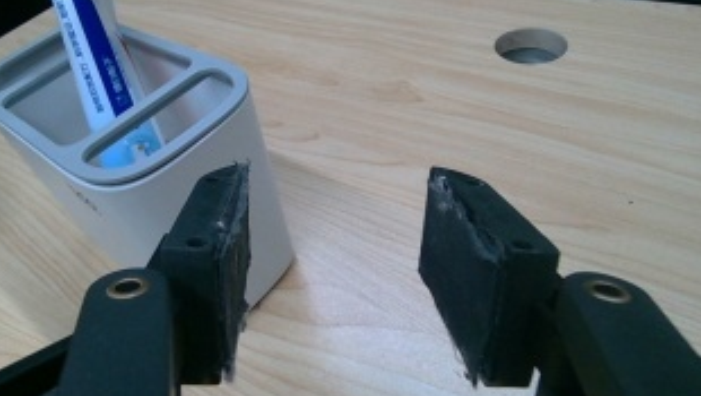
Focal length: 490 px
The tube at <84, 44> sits 192 millimetres from the camera.
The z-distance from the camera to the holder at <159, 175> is 162 millimetres.
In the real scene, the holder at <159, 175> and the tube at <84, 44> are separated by 78 millimetres, point to point.
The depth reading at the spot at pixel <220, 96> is 205 millimetres.
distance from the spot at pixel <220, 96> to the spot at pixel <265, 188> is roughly 45 millimetres
